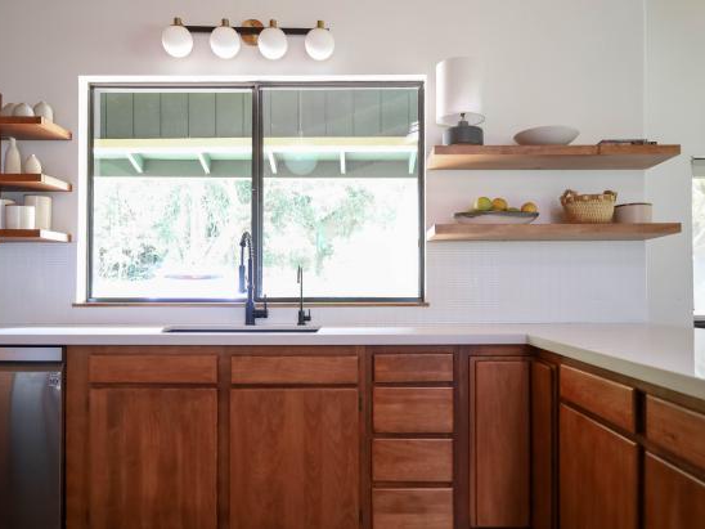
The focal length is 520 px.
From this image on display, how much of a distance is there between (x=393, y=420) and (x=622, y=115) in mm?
2010

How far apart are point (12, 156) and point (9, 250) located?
1.71ft

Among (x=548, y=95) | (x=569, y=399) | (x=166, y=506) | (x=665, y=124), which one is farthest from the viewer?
(x=665, y=124)

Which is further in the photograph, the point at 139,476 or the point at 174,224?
the point at 174,224

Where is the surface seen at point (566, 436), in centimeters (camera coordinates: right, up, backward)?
(76, -61, -183)

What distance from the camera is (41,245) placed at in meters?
2.80

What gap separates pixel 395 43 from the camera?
9.13ft

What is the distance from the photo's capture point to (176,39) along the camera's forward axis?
2.63 m

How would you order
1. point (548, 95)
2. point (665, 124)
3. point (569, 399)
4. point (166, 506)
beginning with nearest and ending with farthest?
point (569, 399) → point (166, 506) → point (548, 95) → point (665, 124)

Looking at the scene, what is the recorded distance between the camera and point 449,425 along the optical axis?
84.2 inches

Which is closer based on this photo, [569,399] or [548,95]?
[569,399]

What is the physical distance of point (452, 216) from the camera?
2.77 meters

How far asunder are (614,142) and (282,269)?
1801mm

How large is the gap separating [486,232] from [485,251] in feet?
1.10

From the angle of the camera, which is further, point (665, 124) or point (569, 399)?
point (665, 124)

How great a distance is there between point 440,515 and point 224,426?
3.13 feet

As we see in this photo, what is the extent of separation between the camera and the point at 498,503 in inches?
83.5

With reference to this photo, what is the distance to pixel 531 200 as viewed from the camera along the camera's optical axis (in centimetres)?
275

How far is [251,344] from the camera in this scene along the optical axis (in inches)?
84.1

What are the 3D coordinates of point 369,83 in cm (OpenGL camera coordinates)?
(10, 100, -287)

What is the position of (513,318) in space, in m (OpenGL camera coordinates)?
(0.86, -0.29, -2.75)

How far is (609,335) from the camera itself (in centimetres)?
211

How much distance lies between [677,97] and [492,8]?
5.16 ft
